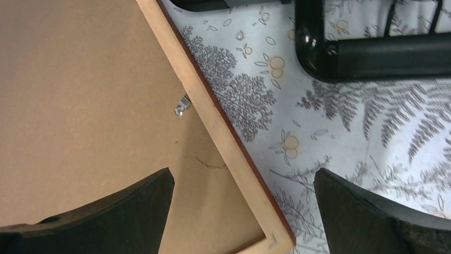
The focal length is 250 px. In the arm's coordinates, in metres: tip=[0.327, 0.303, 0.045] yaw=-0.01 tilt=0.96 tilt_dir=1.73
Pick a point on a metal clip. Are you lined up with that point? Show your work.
Metal clip: pixel (184, 103)
Where the gripper would land, going straight down: (251, 172)
Gap right in the image ≈ -0.053 m
Gap up in the image ≈ 0.050 m
Image right, in the arm's axes = (cos(yaw), sin(yaw)) = (cos(-0.01), sin(-0.01)) = (1.000, -0.010)
Image up, in the arm's axes = (-sin(yaw), cos(yaw)) = (0.010, 1.000)
Move = gap right × image right + gap up × image up = -0.053 × (1.000, -0.010) + 0.050 × (0.010, 1.000) = (-0.052, 0.051) m
New position = tip + move = (0.327, 0.303) + (-0.052, 0.051) = (0.275, 0.354) m
Length of the move = √((-0.052)² + 0.051²) = 0.073 m
Lined up (within 0.02 m)? 0.073 ≥ 0.02, so no
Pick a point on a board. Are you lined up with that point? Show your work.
Board: pixel (93, 83)
Where the gripper would land, going straight down: (251, 172)
Gap right in the image ≈ -0.138 m
Gap up in the image ≈ 0.074 m
Image right, in the arm's axes = (cos(yaw), sin(yaw)) = (cos(-0.01), sin(-0.01)) = (1.000, -0.010)
Image up, in the arm's axes = (-sin(yaw), cos(yaw)) = (0.010, 1.000)
Move = gap right × image right + gap up × image up = -0.138 × (1.000, -0.010) + 0.074 × (0.010, 1.000) = (-0.137, 0.075) m
New position = tip + move = (0.327, 0.303) + (-0.137, 0.075) = (0.190, 0.378) m
Length of the move = √((-0.137)² + 0.075²) = 0.156 m
Lined up (within 0.02 m)? 0.156 ≥ 0.02, so no
